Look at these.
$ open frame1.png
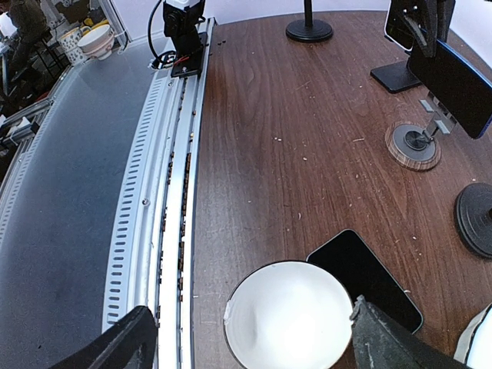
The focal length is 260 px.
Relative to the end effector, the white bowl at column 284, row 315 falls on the right.
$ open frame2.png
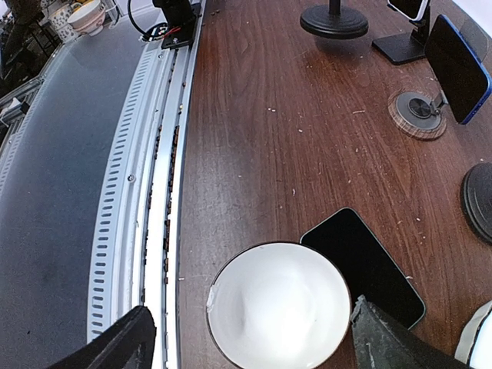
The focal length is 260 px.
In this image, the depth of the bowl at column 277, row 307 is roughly 19.5 cm.
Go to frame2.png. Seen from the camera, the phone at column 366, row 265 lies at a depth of 23.5 cm.
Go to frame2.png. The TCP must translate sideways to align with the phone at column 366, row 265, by 11.5 cm right.
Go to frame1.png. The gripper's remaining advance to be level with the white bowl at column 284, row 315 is 8.1 cm.
